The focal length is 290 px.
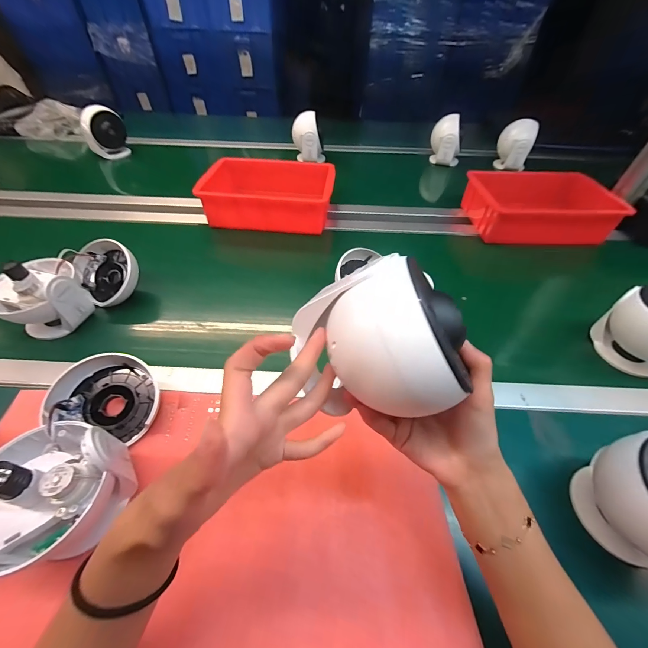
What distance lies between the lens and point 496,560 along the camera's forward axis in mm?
217

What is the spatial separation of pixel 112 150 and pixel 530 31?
242.7 centimetres

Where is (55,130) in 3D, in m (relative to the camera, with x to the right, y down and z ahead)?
(-0.916, -0.660, 1.003)

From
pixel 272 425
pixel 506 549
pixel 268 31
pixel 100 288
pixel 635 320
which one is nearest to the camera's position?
pixel 272 425

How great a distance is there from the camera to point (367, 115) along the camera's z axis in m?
2.195

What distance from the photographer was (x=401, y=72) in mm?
2013

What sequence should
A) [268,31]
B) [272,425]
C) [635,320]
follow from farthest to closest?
[268,31] → [635,320] → [272,425]

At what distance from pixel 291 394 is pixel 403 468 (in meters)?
0.208

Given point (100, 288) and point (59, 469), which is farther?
point (100, 288)

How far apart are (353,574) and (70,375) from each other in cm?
38.3

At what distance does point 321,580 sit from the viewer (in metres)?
0.286

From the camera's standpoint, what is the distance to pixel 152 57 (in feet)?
6.644

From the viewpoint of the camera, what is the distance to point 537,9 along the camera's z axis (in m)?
1.715

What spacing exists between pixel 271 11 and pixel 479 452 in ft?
8.047

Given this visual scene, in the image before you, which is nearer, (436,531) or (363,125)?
(436,531)

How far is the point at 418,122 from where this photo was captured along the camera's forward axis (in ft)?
7.313

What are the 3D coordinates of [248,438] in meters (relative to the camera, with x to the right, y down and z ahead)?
(-0.041, 0.062, 0.158)

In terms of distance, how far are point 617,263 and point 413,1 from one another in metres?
1.965

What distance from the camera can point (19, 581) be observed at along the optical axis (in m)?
0.308

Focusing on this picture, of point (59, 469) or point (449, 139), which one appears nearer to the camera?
point (59, 469)

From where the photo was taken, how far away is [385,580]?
28.4 cm

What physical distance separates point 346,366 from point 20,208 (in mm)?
980

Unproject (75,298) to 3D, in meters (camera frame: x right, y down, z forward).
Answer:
(-0.382, -0.039, 0.452)
